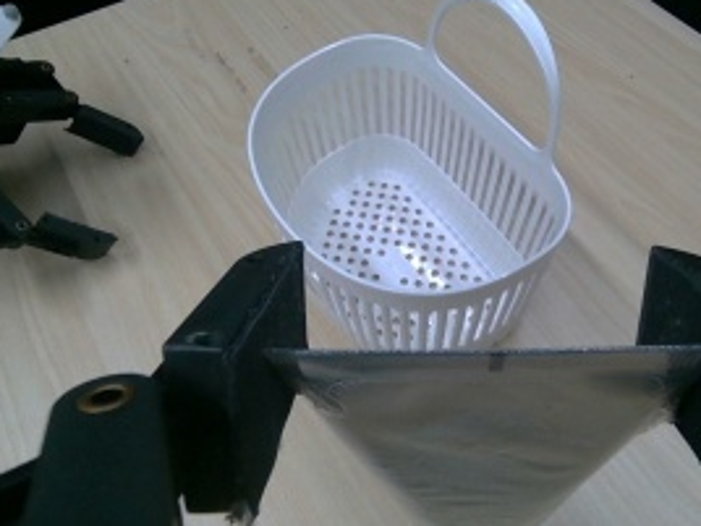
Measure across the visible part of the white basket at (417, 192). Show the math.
True size ≈ 17.1 cm
Edges: (369, 34), (500, 336)
Apparent size = sqrt((500 - 369)^2 + (336 - 34)^2) = 329 px
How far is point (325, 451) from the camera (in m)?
0.283
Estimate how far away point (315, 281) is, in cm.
25.5
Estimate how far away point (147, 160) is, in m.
0.384
